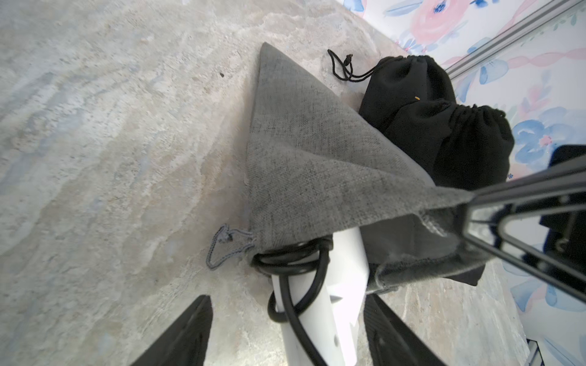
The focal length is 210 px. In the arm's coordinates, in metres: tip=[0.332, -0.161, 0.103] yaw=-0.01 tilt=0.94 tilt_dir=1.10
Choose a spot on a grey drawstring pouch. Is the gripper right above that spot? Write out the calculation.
Grey drawstring pouch: at (324, 139)
Where the gripper would land: (231, 286)
Error right in the picture ≈ 0.036 m
Error up in the picture ≈ 0.098 m
Picture right, in the arm's axes = (cos(yaw), sin(yaw)) = (cos(-0.01), sin(-0.01)) = (1.000, -0.010)
Picture up, in the arm's axes = (-sin(yaw), cos(yaw)) = (0.010, 1.000)
Move = error right · picture right + error up · picture up = 0.036 · (1.000, -0.010) + 0.098 · (0.010, 1.000) = (0.037, 0.098) m
New position = tip + move = (0.332, -0.161) + (0.037, 0.098) = (0.369, -0.063) m
Length of the move = √(0.037² + 0.098²) = 0.105 m
Lined up (within 0.02 m)? 0.105 ≥ 0.02, so no
